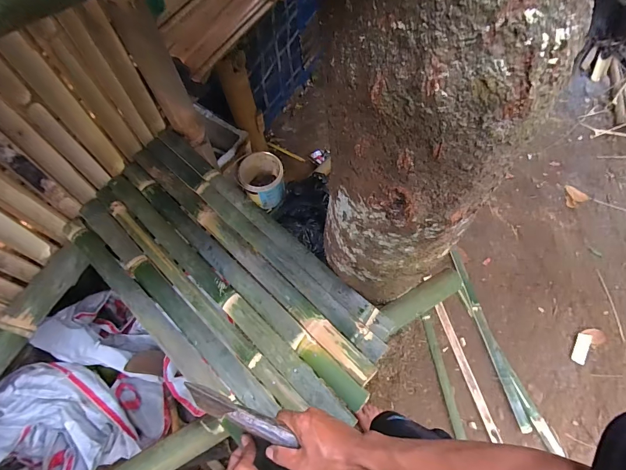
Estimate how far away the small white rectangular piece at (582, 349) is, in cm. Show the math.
Edge pixels: (587, 334), (578, 364)
True size ≈ 12.0 cm
Size in the image = sqrt((587 - 578)^2 + (364 - 334)^2) = 31 px
Focal length ≈ 340 px
Distance = focal length * true size / size in the image = 340 * 12.0 / 31 = 131.6 cm
